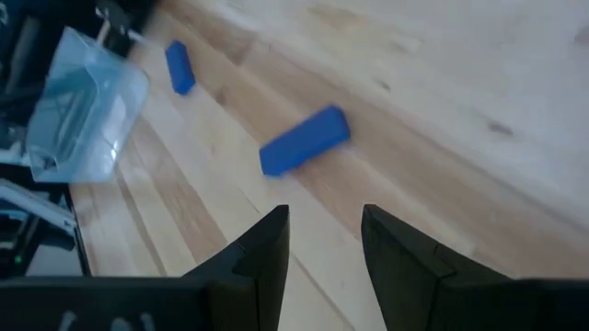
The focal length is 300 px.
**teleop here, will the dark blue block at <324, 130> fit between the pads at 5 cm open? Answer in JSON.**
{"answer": true}

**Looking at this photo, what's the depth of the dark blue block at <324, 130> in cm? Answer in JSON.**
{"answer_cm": 21.3}

